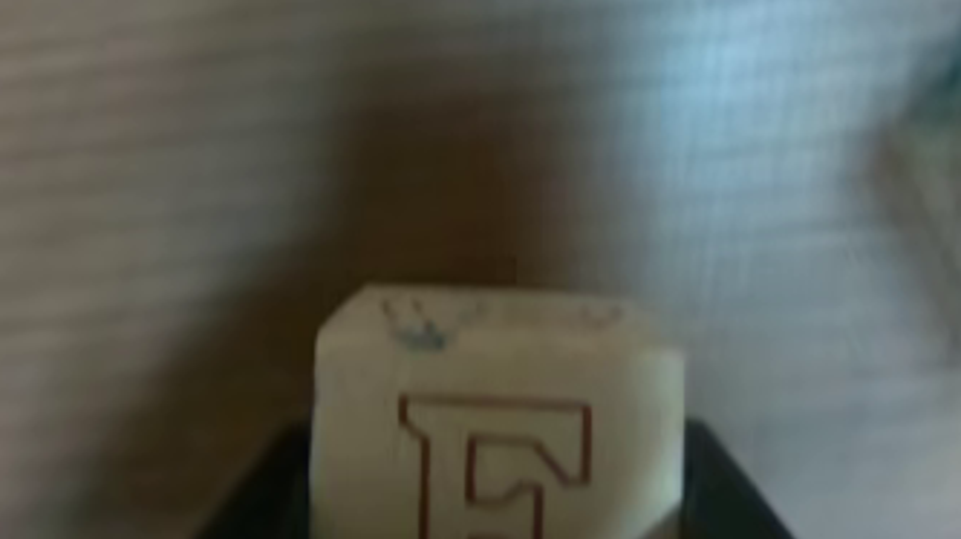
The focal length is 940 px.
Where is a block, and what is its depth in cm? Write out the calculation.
Position in the image: (497, 396)
Edge pixels: (313, 474), (679, 474)
Size in the image = 679 - 313 = 366 px
True size: about 2.8 cm
Depth = focal length * true size / size in the image = 940 * 2.8 / 366 = 7.2 cm
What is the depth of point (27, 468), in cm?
10.8
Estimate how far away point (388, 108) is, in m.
0.105
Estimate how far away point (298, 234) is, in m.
0.106
